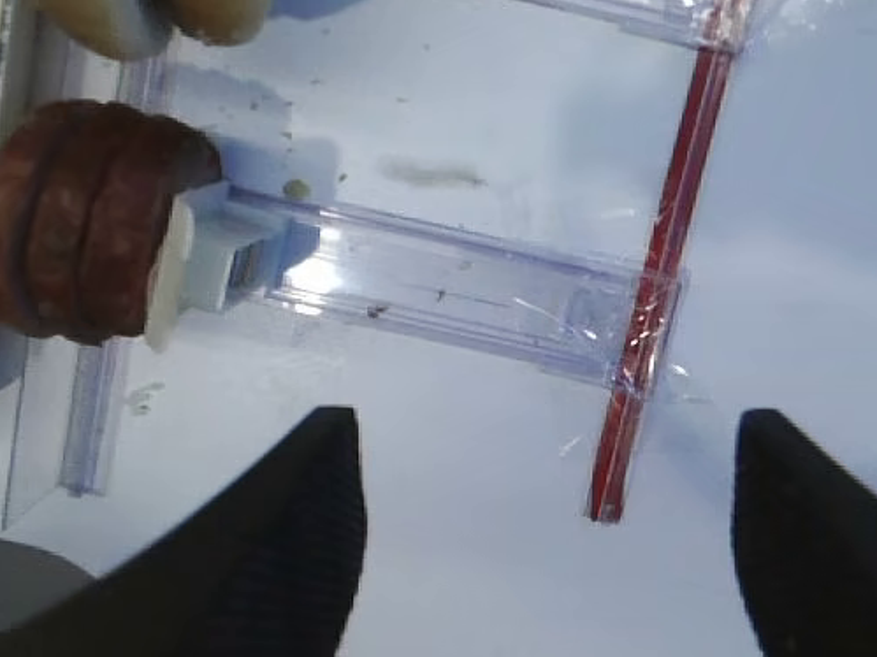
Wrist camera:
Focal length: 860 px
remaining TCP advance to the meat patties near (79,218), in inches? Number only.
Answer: 3.8
